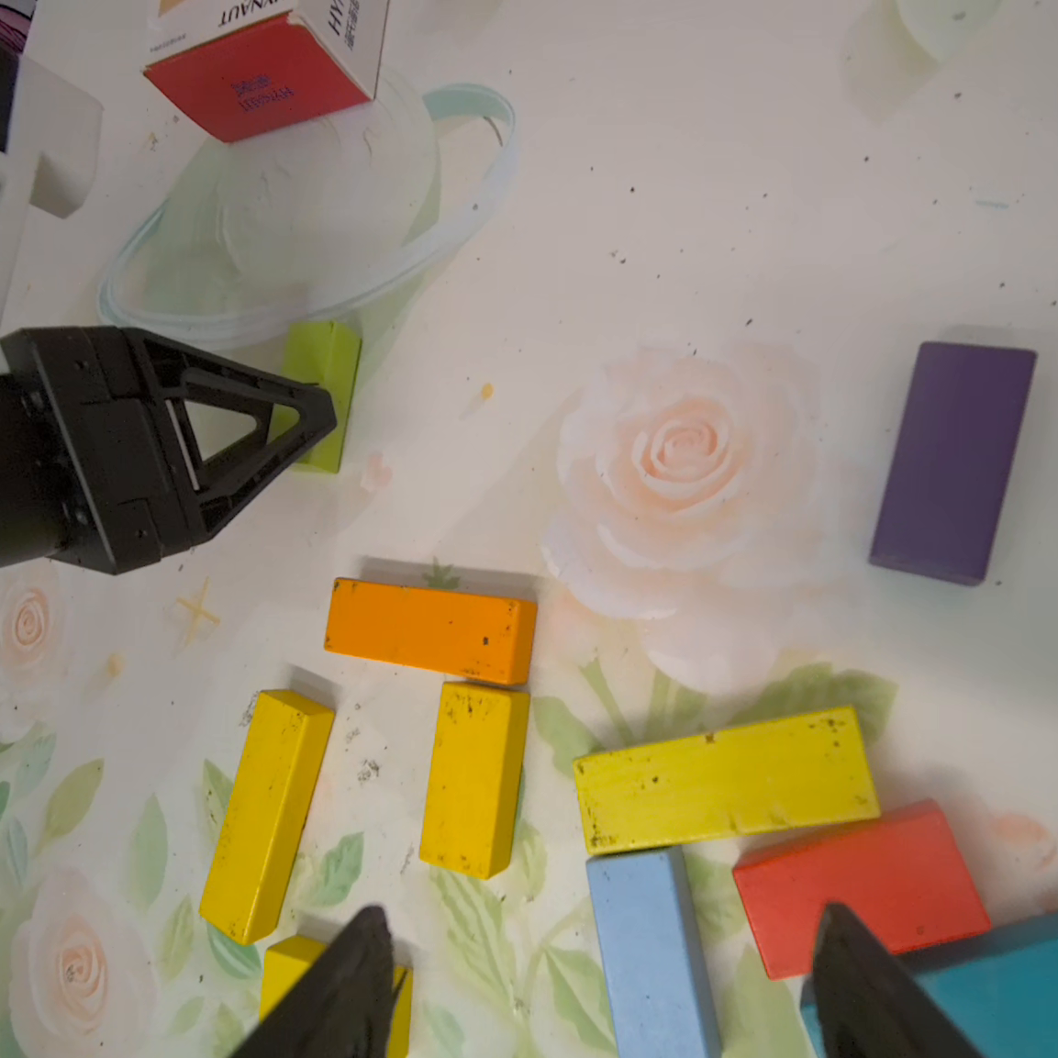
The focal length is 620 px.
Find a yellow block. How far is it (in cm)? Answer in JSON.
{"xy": [721, 776], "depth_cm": 18.6}
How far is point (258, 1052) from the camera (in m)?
0.07
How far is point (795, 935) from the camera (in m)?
0.17
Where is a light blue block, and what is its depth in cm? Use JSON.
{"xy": [651, 962], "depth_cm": 18.7}
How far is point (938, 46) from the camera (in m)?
0.20
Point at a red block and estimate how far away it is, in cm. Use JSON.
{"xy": [862, 885], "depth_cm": 16.8}
